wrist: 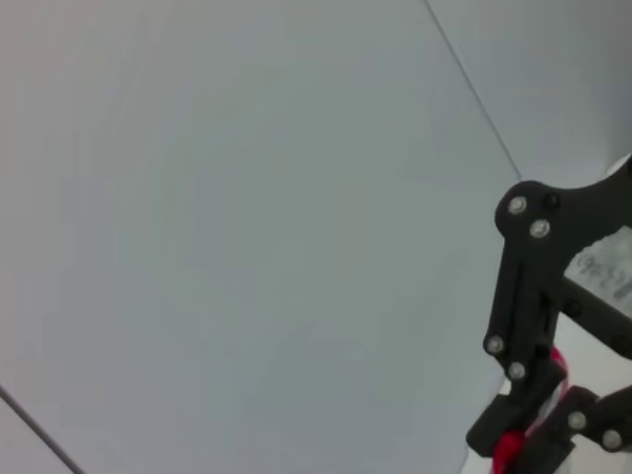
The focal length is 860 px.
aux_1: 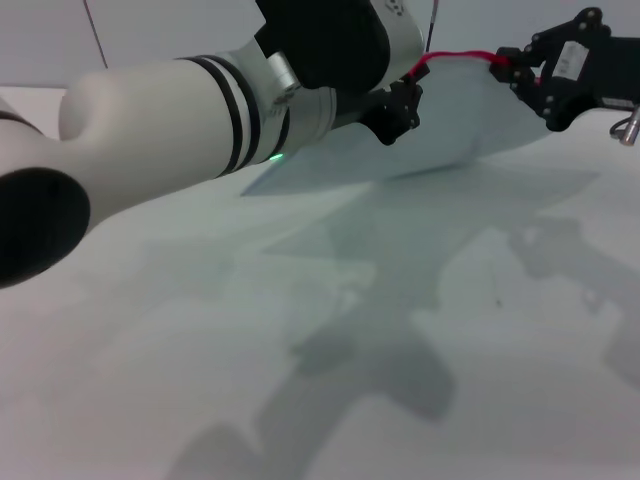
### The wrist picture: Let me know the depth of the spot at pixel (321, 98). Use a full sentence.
The camera sees the spot at pixel (321, 98) at a depth of 51 cm.

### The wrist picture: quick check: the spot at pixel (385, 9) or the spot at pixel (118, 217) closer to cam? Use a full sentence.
Of the spot at pixel (385, 9) and the spot at pixel (118, 217), nearest the camera position is the spot at pixel (118, 217).

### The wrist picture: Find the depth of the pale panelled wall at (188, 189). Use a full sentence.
The pale panelled wall at (188, 189) has a depth from the camera of 43 cm.

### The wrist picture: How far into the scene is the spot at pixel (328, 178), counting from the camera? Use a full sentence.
The distance from the camera to the spot at pixel (328, 178) is 51 cm.

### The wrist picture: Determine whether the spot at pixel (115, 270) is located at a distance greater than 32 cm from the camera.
Yes

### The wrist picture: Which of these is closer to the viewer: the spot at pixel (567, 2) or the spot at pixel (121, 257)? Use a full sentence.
Between the spot at pixel (567, 2) and the spot at pixel (121, 257), the one closer to the camera is the spot at pixel (121, 257).

